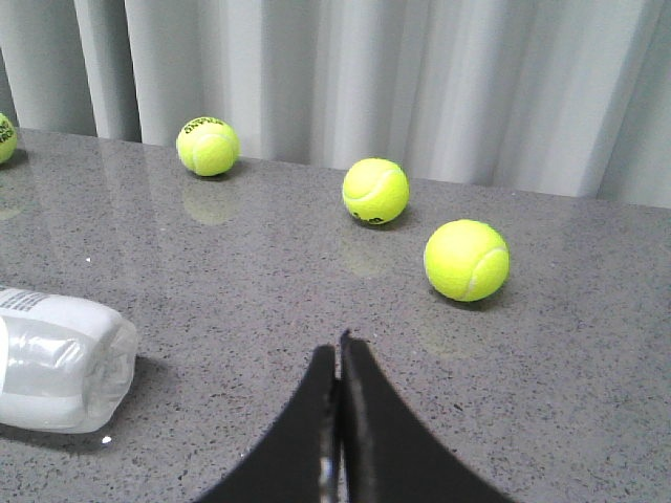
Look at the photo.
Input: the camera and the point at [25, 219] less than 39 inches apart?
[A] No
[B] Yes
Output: [B] Yes
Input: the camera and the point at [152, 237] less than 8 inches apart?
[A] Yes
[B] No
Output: [B] No
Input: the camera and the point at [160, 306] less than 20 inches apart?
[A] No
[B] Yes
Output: [B] Yes
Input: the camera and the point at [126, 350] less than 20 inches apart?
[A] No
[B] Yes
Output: [B] Yes
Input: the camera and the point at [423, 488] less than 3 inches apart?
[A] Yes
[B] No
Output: [A] Yes
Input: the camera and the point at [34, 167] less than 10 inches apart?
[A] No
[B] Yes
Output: [A] No
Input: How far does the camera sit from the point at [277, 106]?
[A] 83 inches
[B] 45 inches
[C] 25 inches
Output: [C] 25 inches
